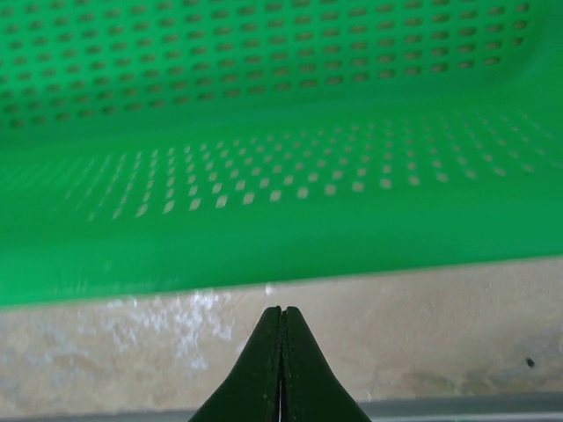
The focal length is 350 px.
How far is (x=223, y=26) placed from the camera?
153mm

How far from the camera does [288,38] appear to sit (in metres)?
0.154

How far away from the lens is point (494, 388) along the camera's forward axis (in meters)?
0.199

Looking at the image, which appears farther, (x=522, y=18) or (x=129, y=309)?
(x=129, y=309)

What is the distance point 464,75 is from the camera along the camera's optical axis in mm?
156

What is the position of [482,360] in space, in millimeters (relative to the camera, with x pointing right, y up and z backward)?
(115, -86, -194)

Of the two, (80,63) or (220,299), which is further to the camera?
(220,299)

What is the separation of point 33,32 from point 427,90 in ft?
0.595

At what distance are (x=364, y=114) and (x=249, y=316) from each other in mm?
122

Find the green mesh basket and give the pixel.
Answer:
(281, 176)

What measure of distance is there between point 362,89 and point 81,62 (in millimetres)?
131

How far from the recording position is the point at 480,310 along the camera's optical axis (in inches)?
7.34

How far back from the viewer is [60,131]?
169 mm

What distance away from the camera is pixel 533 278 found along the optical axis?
18.1 cm

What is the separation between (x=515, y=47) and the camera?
0.153 m

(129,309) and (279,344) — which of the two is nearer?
(279,344)

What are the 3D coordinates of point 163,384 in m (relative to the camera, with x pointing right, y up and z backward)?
(-0.070, -0.105, -0.206)

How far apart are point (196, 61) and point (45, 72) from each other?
0.236 ft
